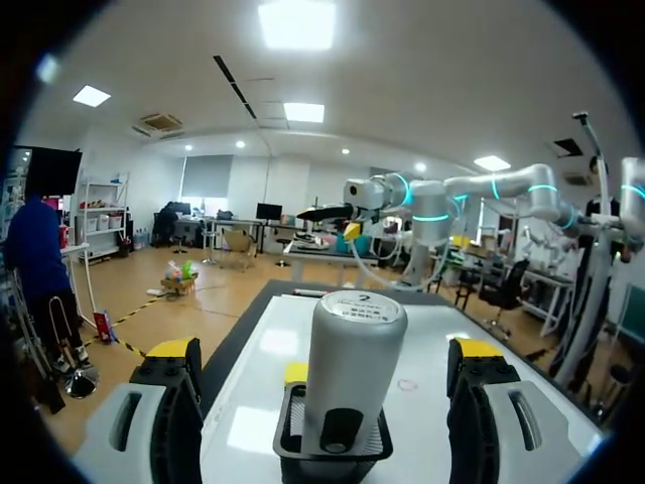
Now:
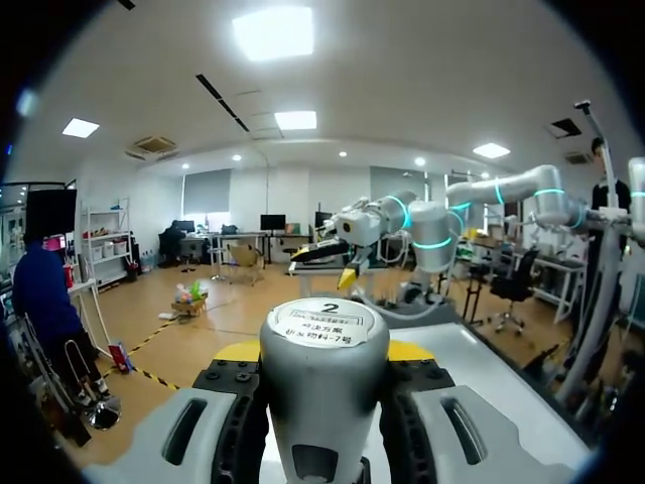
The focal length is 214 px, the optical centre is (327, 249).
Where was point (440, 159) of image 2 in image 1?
[440, 166]
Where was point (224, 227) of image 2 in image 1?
[220, 212]
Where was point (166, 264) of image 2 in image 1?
[159, 244]
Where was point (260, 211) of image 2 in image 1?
[257, 199]
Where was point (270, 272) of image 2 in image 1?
[261, 261]
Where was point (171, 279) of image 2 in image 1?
[162, 258]
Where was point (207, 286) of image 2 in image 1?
[197, 268]
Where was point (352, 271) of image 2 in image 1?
[356, 225]
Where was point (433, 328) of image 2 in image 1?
[426, 308]
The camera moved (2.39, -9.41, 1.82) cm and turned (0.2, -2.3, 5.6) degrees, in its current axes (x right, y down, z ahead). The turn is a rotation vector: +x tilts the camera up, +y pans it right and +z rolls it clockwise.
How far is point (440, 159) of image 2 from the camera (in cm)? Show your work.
Same point in image 1: (440, 166)
Lens distortion: too large to triangulate
Depth ≈ 395.6 cm
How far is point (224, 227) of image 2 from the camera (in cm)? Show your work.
Same point in image 1: (220, 212)
Lens distortion: too large to triangulate
Depth ≈ 474.4 cm
